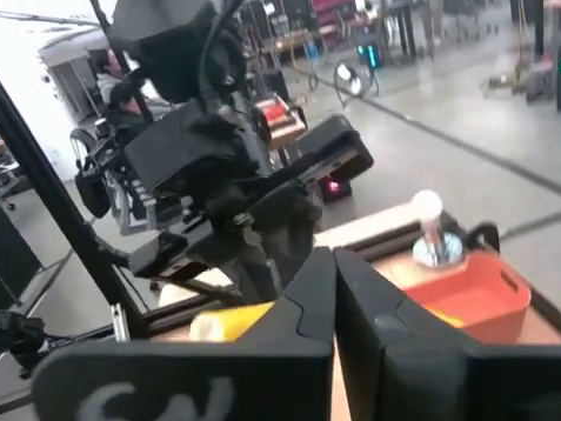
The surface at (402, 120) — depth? About 4.34 m.
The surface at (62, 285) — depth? About 3.28 m.
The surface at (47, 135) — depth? About 4.88 m.
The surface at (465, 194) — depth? About 2.62 m.
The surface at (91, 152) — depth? About 2.16 m.
